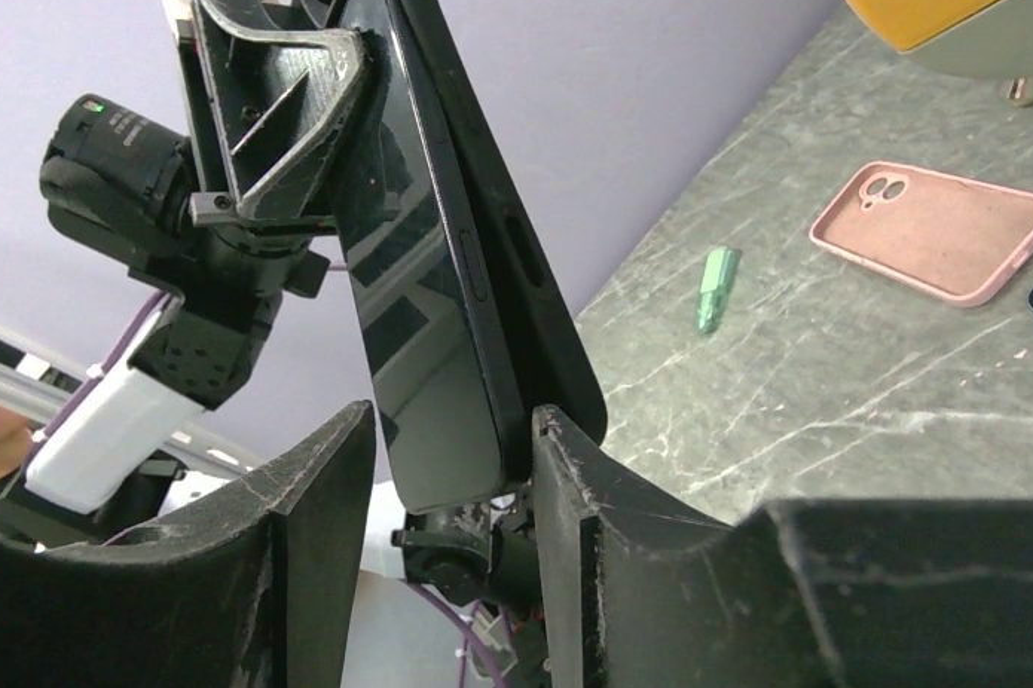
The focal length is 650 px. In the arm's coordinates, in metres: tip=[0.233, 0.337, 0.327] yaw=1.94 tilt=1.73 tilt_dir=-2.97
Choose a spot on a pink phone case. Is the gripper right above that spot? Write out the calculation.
Pink phone case: at (946, 231)
Spot straight below the gripper: (469, 423)
Gap right in the picture ≈ 0.127 m
Gap up in the picture ≈ 0.271 m
Picture right, in the arm's axes = (cos(yaw), sin(yaw)) = (cos(1.94), sin(1.94)) = (-0.361, 0.933)
Picture up, in the arm's axes = (-sin(yaw), cos(yaw)) = (-0.933, -0.361)
Move = gap right × picture right + gap up × picture up = 0.127 × (-0.361, 0.933) + 0.271 × (-0.933, -0.361) = (-0.299, 0.021) m
Goal = tip + move = (0.233, 0.337) + (-0.299, 0.021) = (-0.066, 0.358) m
Distance to move = √((-0.299)² + 0.021²) = 0.300 m
Lined up (within 0.02 m)? 0.300 ≥ 0.02, so no
